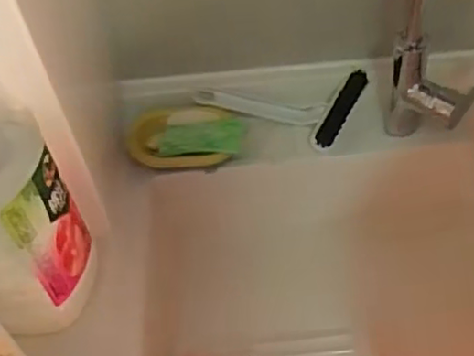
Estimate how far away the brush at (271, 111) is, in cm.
76.6
